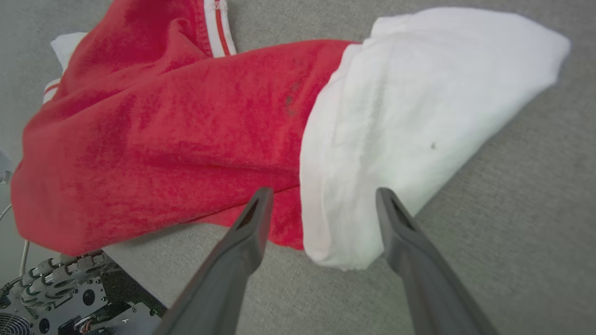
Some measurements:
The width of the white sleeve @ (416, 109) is 0.075 m.
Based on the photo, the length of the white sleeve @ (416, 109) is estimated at 0.124 m.
